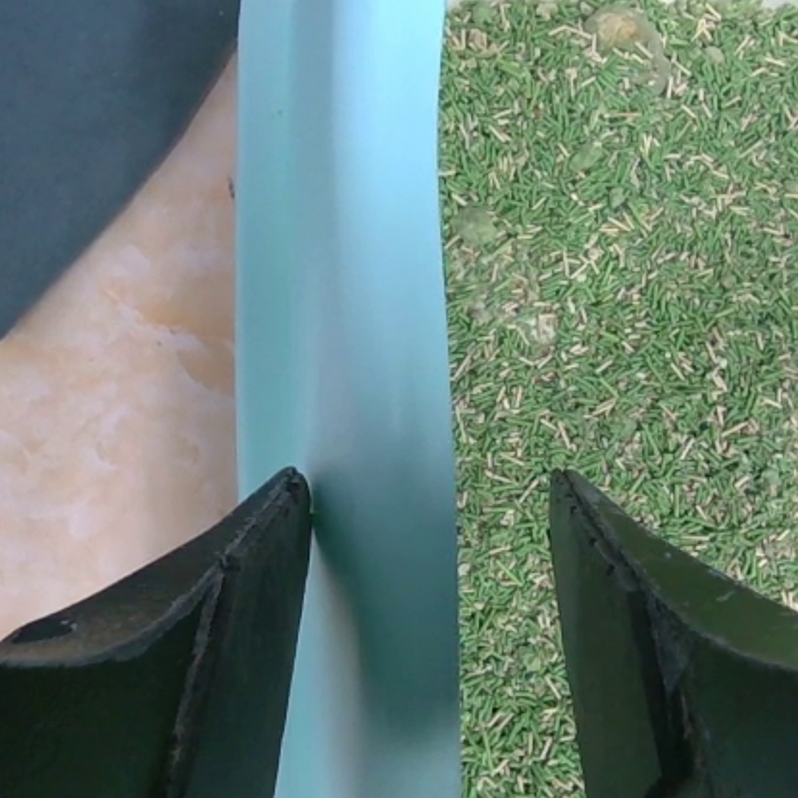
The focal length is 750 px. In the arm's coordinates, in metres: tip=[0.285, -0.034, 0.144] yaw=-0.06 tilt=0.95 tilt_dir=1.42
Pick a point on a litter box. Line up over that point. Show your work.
Litter box: pixel (343, 324)
Where the gripper would land: (431, 490)
Error right in the image: about -0.017 m
Error up in the image: about 0.028 m
Image right, in the arm's axes = (cos(yaw), sin(yaw)) = (cos(-0.06), sin(-0.06)) = (0.998, -0.060)
Image up, in the arm's axes = (-sin(yaw), cos(yaw)) = (0.060, 0.998)
Move = error right * image right + error up * image up = -0.017 * (0.998, -0.060) + 0.028 * (0.060, 0.998) = (-0.015, 0.029) m
New position = tip + move = (0.285, -0.034) + (-0.015, 0.029) = (0.270, -0.005) m
Distance to move = sqrt((-0.015)^2 + 0.029^2) = 0.033 m
Lined up already (within 0.02 m)? 0.033 >= 0.02, so no
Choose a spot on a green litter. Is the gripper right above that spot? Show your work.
Green litter: pixel (739, 243)
Where the gripper would land: (431, 490)
Error right in the image: about 0.130 m
Error up in the image: about 0.085 m
Image right, in the arm's axes = (cos(yaw), sin(yaw)) = (cos(-0.06), sin(-0.06)) = (0.998, -0.060)
Image up, in the arm's axes = (-sin(yaw), cos(yaw)) = (0.060, 0.998)
Move = error right * image right + error up * image up = 0.130 * (0.998, -0.060) + 0.085 * (0.060, 0.998) = (0.135, 0.077) m
New position = tip + move = (0.285, -0.034) + (0.135, 0.077) = (0.420, 0.043) m
Distance to move = sqrt(0.135^2 + 0.077^2) = 0.155 m
Lined up (within 0.02 m)? 0.155 >= 0.02, so no
